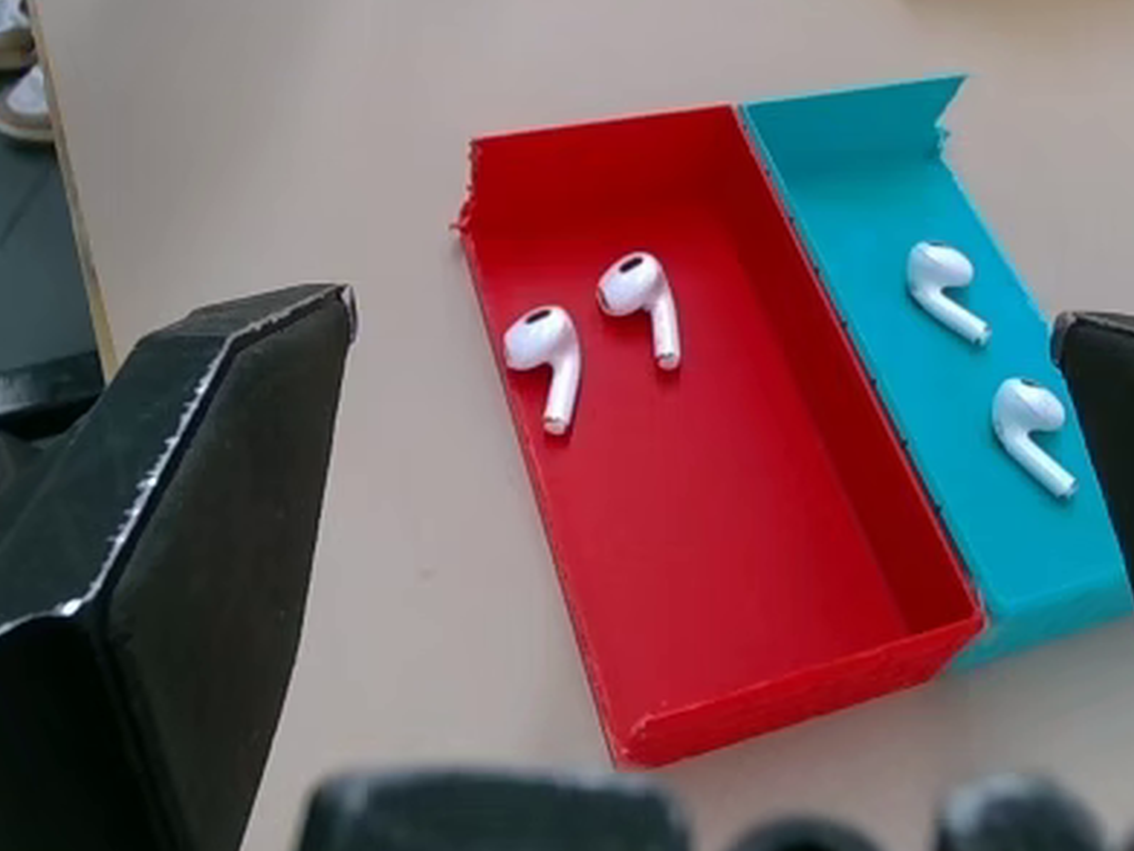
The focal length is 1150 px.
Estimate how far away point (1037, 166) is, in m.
0.357
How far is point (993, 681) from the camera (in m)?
0.248
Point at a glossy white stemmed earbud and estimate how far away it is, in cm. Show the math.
Position in the image: (539, 337)
Opposite edges: (526, 317), (574, 403)
Size in pixels = √((574 − 526)² + (403 − 317)²) = 98 px
True size ≈ 2.4 cm
Depth = focal length × true size ÷ size in pixels = 1150 × 2.4 ÷ 98 = 28.2 cm
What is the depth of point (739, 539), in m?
0.263
